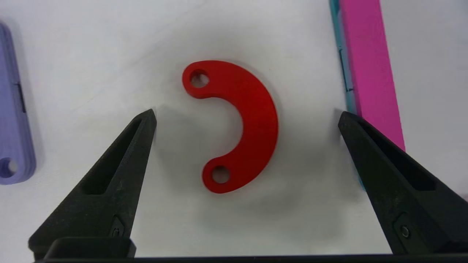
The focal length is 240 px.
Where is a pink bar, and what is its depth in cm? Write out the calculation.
Position in the image: (361, 13)
Opposite edges: (352, 78), (391, 71)
Size in pixels = √((391 - 352)² + (78 - 71)²) = 40 px
Real size ≈ 2.0 cm
Depth = focal length × real size / size in pixels = 240 × 2.0 / 40 = 12.0 cm
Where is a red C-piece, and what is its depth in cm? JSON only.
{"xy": [234, 86], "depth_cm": 12.3}
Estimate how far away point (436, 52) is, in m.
0.135
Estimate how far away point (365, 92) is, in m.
0.121
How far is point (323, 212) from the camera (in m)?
0.127
